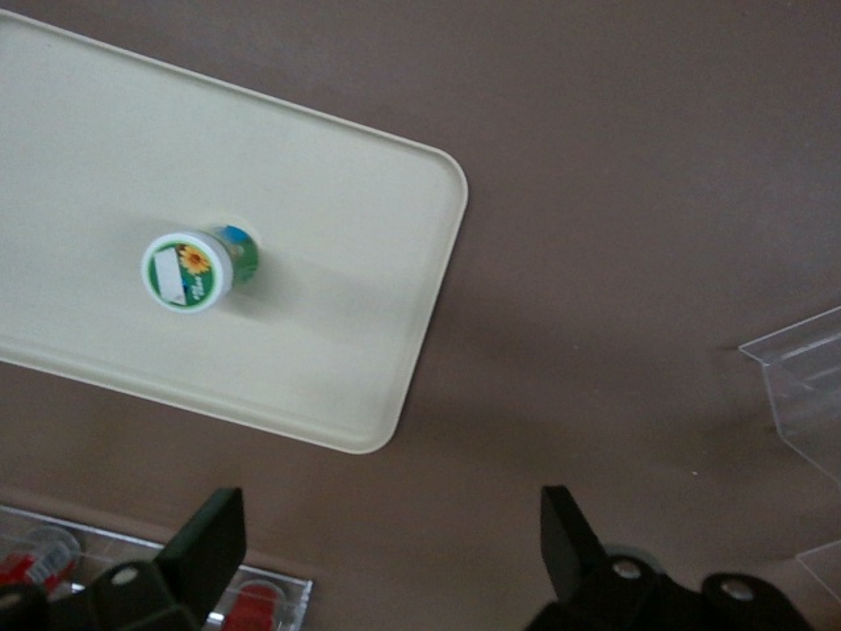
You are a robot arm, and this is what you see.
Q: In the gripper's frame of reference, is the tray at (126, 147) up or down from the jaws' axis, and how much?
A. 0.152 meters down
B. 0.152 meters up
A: B
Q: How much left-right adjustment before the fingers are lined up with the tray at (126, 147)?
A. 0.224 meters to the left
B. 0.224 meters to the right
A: A
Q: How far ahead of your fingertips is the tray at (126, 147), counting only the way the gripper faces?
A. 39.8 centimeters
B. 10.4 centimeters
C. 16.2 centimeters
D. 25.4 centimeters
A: D
